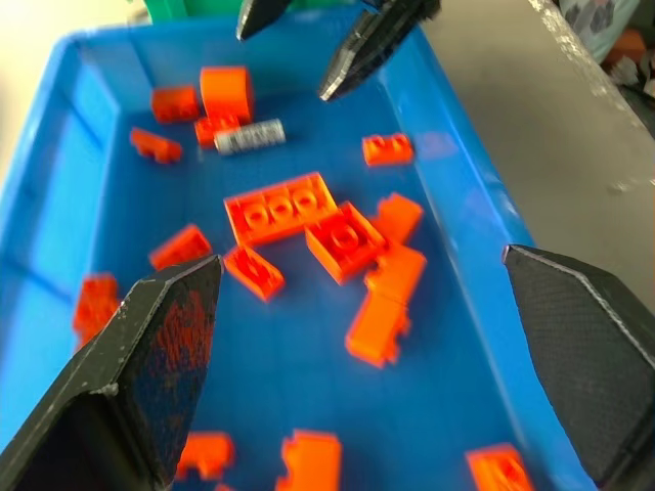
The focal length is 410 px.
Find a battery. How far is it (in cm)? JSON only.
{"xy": [250, 136], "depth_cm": 26.7}
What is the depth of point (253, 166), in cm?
26.6
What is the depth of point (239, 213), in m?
0.23
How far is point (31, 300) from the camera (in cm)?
17.8
